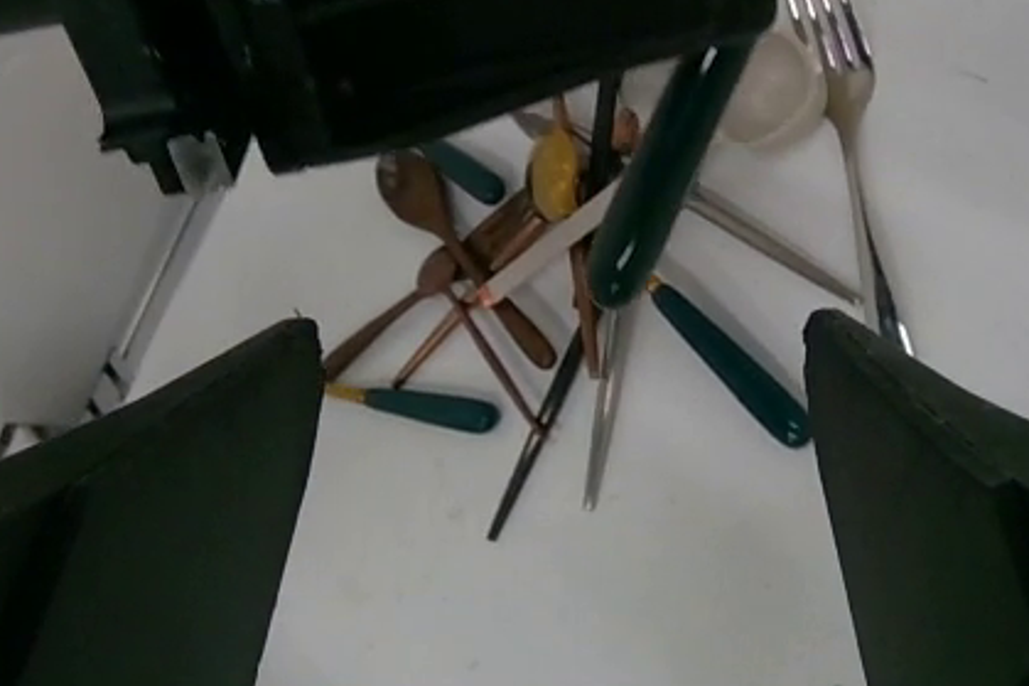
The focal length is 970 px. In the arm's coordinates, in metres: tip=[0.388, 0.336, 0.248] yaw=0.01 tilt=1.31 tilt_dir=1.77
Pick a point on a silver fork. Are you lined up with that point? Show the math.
Silver fork: pixel (850, 79)
Spot straight below the gripper: (966, 465)
Offset right in the picture ≈ -0.021 m
Offset up in the picture ≈ 0.144 m
Picture right, in the arm's axes = (cos(yaw), sin(yaw)) = (cos(0.01), sin(0.01)) = (1.000, 0.010)
Picture up, in the arm's axes = (-sin(yaw), cos(yaw)) = (-0.010, 1.000)
Move = offset right × picture right + offset up × picture up = -0.021 × (1.000, 0.010) + 0.144 × (-0.010, 1.000) = (-0.022, 0.144) m
New position = tip + move = (0.388, 0.336) + (-0.022, 0.144) = (0.366, 0.480) m
Length of the move = √((-0.022)² + 0.144²) = 0.146 m
Lined up (within 0.02 m)? 0.146 ≥ 0.02, so no
